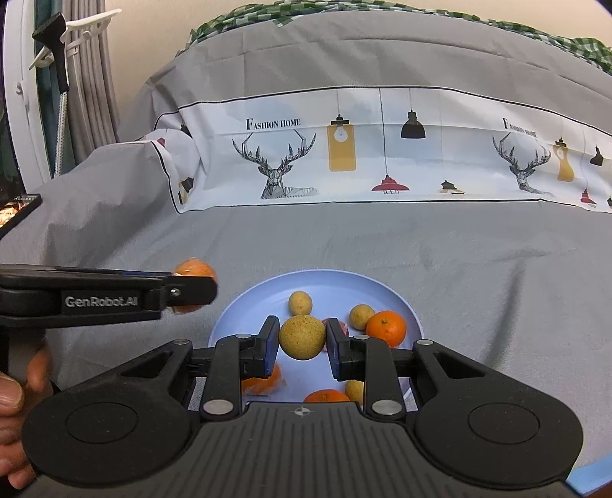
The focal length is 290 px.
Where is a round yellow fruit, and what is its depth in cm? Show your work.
Pixel: (362, 313)
Edge pixels: (353, 326), (367, 305)
Apparent size = √((367 − 353)² + (326 − 305)²) = 25 px
Actual size ≈ 2.5 cm
Distance = focal length × actual size ÷ apparent size = 290 × 2.5 ÷ 25 = 29.0 cm
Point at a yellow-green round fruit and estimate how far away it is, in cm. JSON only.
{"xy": [302, 332], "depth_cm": 12.7}
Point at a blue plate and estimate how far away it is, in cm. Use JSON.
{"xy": [334, 291], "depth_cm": 32.3}
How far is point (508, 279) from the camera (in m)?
0.313
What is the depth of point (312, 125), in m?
0.611
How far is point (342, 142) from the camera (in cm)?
61.2
